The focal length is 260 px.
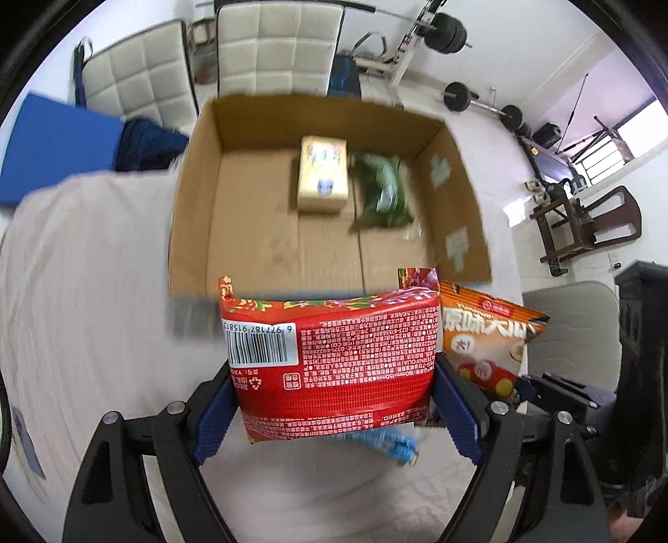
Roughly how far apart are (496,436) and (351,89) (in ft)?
5.234

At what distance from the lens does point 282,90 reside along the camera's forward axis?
27.24 inches

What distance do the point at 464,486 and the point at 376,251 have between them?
43.1 centimetres

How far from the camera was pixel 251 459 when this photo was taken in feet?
0.823

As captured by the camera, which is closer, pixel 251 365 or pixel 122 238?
pixel 251 365

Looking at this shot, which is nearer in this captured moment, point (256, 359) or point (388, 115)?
point (256, 359)

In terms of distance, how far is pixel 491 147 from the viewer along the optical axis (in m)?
1.613

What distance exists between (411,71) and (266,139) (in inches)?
83.28

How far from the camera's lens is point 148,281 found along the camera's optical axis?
0.266m

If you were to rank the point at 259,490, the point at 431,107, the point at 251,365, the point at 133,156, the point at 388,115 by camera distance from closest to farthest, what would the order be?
the point at 251,365 → the point at 259,490 → the point at 388,115 → the point at 133,156 → the point at 431,107

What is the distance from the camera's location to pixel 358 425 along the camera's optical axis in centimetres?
9.4

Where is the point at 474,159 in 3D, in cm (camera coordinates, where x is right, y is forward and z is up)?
(99.9, 149.7, 91.2)

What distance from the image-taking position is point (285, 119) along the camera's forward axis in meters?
0.284

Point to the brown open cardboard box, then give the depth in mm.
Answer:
(266,233), 311 mm

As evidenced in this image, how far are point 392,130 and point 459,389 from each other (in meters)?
0.356

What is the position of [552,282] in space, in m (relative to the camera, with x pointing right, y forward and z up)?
(1.678, 1.453, 0.024)

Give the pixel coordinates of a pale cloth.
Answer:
(84, 292)

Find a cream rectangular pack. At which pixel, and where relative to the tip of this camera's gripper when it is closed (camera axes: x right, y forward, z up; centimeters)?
(322, 176), offset (-1.7, 16.7, 17.0)

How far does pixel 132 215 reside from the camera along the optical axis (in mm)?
272

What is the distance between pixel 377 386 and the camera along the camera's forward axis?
94 millimetres

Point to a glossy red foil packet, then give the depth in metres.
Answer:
[330,355], 0.089 metres

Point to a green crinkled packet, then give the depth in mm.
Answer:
(382, 187), 308 mm
